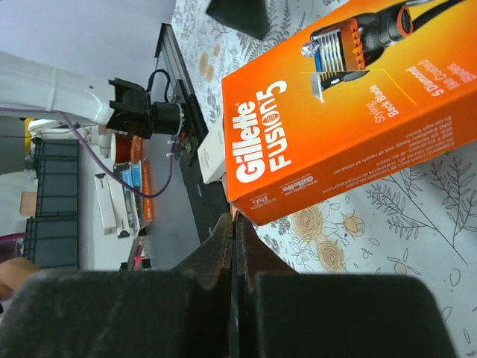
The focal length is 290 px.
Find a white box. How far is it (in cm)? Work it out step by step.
Location: (101, 182)
Opposite edges: (100, 174), (111, 233)
Span in pixels = sqrt((111 - 100)^2 + (233 - 174)^2) = 60 px
True span: about 18.0 cm
Distance = focal length * true span / span in pixels = 290 * 18.0 / 60 = 87.0 cm
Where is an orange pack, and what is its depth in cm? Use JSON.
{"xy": [368, 93], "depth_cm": 10.8}
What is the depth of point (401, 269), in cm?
20.1
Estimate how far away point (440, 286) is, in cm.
17.9
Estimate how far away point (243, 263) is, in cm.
8.4
